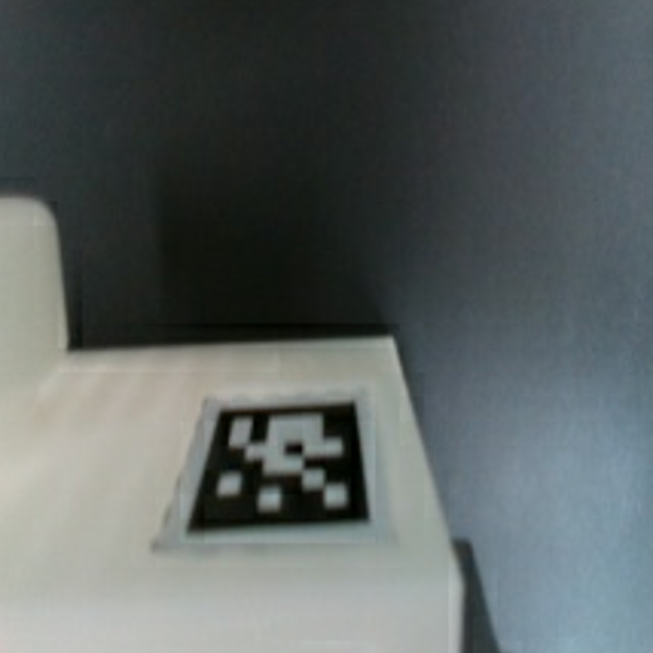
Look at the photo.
true distance the surface at (611,562) to the surface at (569,440) (millimetres): 18
the surface at (147,13) observed depth (millimetres): 77
the surface at (611,562) observed depth (millimetres): 92
